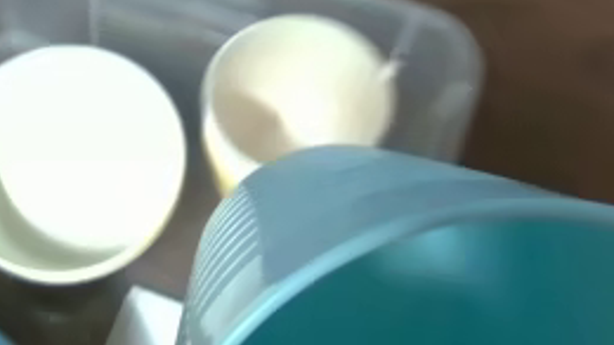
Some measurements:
**What's the distance from my viewpoint to the point at <34, 242>?
A: 38 cm B: 19 cm**
A

**Judge whether the point at <204, 10> lies more than 66 cm away from the camera.
A: Yes B: No**
B

**How far away does the point at <582, 329> sit from the point where this was shot?
A: 15 cm B: 25 cm**
A

**Depth-wise, the point at <183, 55> or the point at <374, 74>: which comes first?
A: the point at <183, 55> B: the point at <374, 74>**
B

**Looking at this photo, what's the depth of the point at <286, 343>?
A: 36 cm B: 75 cm C: 17 cm**
C

**How far is the point at <256, 5> from where the picture was taken?
A: 18 cm B: 66 cm C: 9 cm D: 35 cm**
D

**Measure the point at <582, 329> to the point at <183, 55>, straight line.
A: 8 cm B: 15 cm C: 55 cm D: 28 cm**
D

